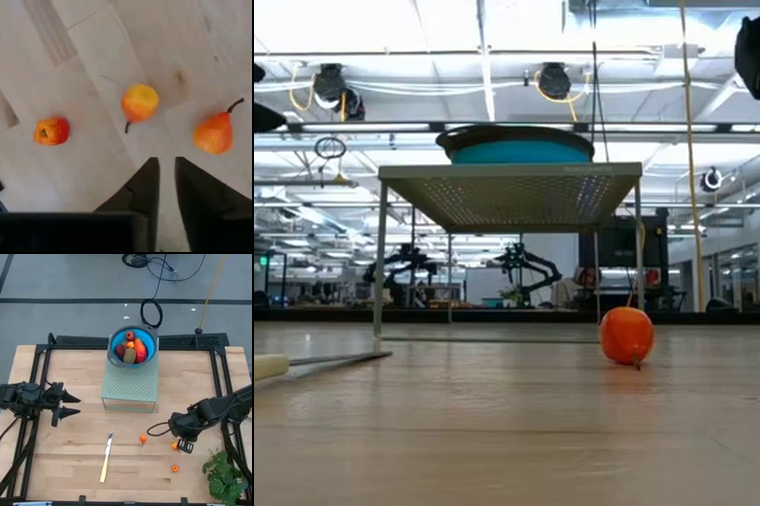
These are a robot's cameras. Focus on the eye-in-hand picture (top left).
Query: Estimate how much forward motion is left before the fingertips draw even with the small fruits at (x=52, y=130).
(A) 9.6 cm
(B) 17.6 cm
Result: (A) 9.6 cm
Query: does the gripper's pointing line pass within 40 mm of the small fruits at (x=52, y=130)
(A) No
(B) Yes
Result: (A) No
